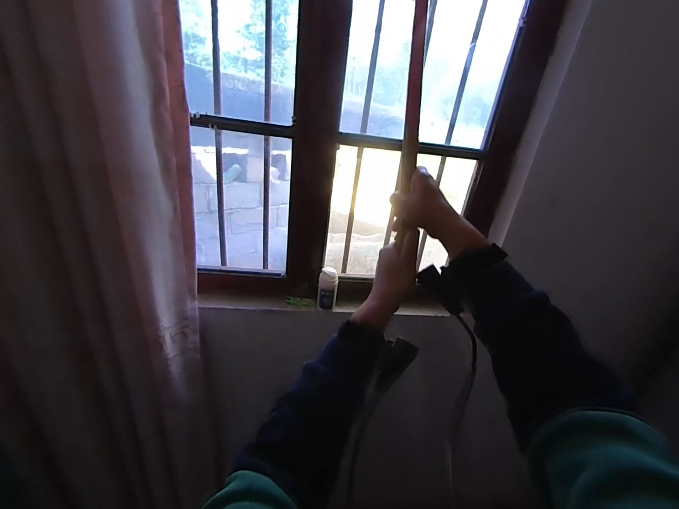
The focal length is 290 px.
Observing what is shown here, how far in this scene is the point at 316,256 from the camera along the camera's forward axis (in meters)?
0.748

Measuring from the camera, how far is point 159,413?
64.4cm

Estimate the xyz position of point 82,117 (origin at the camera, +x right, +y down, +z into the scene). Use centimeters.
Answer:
(-36.0, -19.1, 41.1)

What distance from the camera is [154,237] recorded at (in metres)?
0.513

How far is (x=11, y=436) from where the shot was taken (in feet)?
1.899

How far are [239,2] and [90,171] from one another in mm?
454

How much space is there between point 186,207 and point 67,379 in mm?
402

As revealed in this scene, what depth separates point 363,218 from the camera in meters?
0.790

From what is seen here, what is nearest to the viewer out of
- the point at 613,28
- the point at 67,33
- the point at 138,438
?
the point at 67,33

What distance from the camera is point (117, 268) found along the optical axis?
51.1 centimetres

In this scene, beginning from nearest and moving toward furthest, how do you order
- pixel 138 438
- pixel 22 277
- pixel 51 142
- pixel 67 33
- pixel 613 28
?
1. pixel 67 33
2. pixel 51 142
3. pixel 22 277
4. pixel 138 438
5. pixel 613 28

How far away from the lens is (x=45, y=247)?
483mm

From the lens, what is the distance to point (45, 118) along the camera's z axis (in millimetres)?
412

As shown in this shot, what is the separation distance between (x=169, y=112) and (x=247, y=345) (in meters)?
0.577

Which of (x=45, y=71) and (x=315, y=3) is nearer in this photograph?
(x=45, y=71)

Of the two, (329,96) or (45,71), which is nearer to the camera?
(45,71)

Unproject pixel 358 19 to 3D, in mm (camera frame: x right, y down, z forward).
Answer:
(39, -485, 604)

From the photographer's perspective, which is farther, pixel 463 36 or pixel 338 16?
pixel 463 36

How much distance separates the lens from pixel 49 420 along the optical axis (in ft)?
1.930

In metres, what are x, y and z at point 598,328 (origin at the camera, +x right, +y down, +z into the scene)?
(0.745, 0.213, 0.845)

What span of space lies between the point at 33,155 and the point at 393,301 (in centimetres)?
55.2

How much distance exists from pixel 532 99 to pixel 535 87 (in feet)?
0.082

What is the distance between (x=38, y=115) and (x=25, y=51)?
0.248 feet
